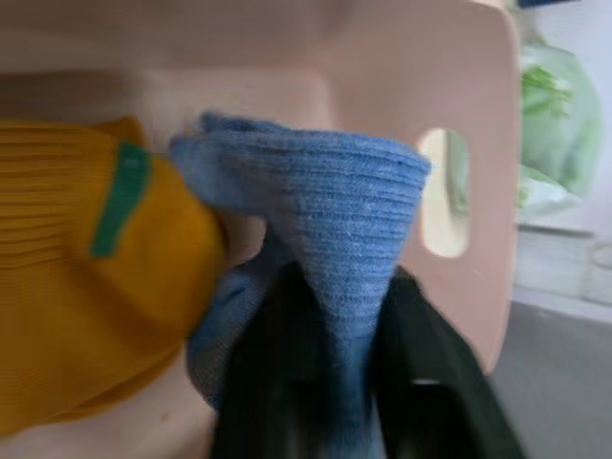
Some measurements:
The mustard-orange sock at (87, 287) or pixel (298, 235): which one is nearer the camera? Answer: Pixel (298, 235)
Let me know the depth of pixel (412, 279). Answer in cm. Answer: About 7.2 cm
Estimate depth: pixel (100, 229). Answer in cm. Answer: About 10.4 cm
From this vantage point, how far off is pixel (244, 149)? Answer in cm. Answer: About 7.2 cm
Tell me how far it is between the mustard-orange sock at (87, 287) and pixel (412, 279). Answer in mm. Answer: About 89 mm
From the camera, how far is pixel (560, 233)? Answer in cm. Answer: About 39.1 cm
